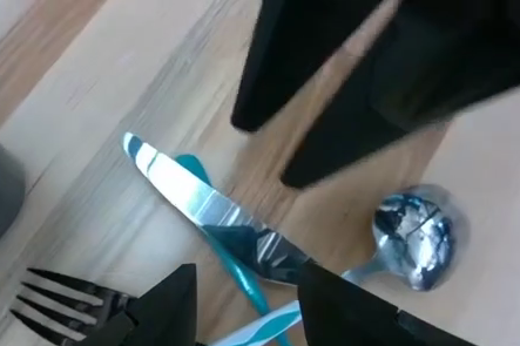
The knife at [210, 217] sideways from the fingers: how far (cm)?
1.2 centimetres to the left
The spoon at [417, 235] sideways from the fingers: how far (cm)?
7.6 centimetres to the right
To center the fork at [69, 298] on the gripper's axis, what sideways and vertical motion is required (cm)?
7.1 centimetres to the left / 3.3 centimetres down
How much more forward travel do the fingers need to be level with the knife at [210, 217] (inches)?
2.2 inches
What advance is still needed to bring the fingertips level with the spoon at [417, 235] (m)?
0.053 metres
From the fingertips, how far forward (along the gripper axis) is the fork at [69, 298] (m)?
0.042 metres
